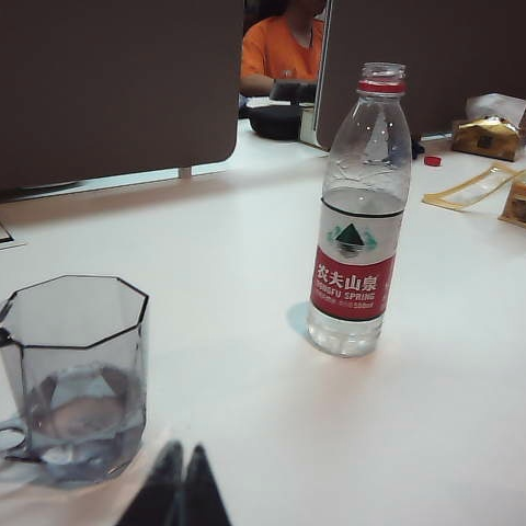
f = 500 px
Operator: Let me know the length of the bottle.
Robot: Looks like 8.9in.
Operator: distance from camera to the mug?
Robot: Roughly 12.2in.
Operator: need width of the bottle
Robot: Maybe 2.3in.
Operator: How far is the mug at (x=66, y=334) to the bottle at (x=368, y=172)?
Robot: Roughly 9.1in in a straight line.
